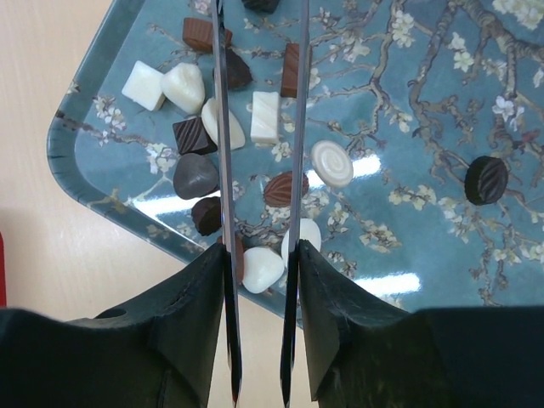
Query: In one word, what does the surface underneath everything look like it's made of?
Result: Wood
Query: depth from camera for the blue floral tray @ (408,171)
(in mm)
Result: 249 millimetres
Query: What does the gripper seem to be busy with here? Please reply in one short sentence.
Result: It seems to be picking up or sorting small sweets on a tray.
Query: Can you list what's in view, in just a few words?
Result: Chocolates, floral tray, black gripper, pale tabletop
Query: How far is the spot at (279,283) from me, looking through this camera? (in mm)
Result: 257 millimetres
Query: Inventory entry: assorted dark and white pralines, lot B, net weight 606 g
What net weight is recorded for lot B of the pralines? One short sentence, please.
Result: The recorded net weight for lot B is 606 g.
